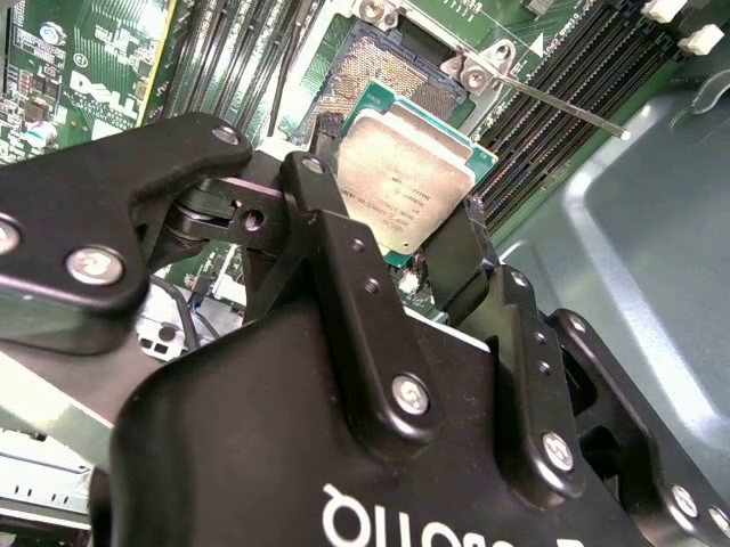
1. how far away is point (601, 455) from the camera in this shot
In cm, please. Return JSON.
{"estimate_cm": 10.4}
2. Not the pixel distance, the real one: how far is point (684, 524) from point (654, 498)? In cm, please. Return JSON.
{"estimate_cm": 0.6}
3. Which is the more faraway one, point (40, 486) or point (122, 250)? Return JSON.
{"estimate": "point (40, 486)"}
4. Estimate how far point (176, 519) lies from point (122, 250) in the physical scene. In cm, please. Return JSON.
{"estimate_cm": 3.8}
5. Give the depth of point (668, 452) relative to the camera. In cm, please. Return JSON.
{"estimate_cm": 9.5}
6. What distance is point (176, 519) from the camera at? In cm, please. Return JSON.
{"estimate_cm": 4.7}
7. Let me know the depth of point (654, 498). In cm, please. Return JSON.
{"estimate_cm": 8.5}
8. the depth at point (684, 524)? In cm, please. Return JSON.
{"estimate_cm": 8.0}
